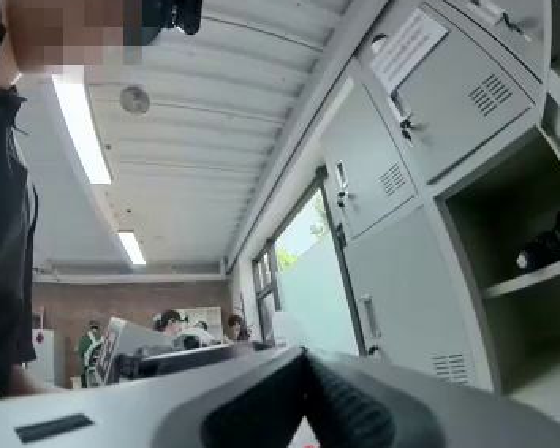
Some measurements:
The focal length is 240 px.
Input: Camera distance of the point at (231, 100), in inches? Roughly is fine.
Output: Its depth is about 76 in.
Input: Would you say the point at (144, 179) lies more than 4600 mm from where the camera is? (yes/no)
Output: No
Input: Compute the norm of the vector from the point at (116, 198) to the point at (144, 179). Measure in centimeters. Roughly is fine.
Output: That's roughly 57 cm.
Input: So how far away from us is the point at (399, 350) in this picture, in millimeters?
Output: 464 mm.
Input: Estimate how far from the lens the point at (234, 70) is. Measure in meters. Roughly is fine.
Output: The camera is 1.68 m from the point at (234, 70).
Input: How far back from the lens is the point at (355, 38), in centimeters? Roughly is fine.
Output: The point at (355, 38) sits about 133 cm away.
